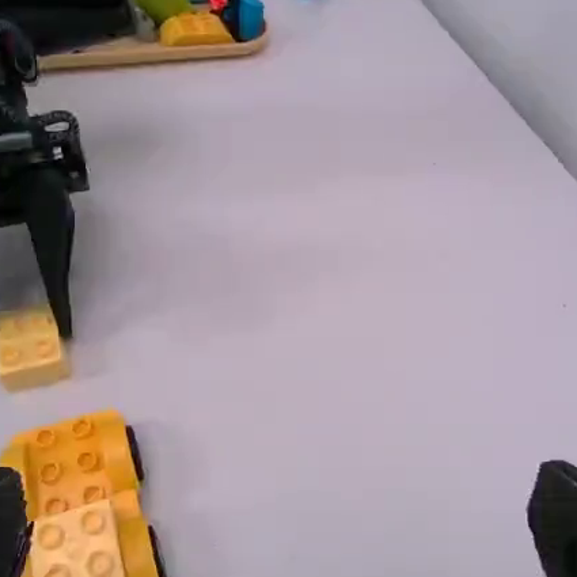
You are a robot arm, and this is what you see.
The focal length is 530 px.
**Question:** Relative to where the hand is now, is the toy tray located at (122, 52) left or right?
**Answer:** left

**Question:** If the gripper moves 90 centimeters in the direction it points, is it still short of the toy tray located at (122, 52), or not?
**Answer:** no

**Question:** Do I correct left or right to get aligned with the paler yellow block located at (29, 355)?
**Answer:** left

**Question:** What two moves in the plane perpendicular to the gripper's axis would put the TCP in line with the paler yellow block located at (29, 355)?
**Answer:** left by 12.7 centimeters, down by 7.0 centimeters

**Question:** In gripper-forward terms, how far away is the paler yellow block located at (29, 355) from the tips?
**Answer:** 15.9 centimeters

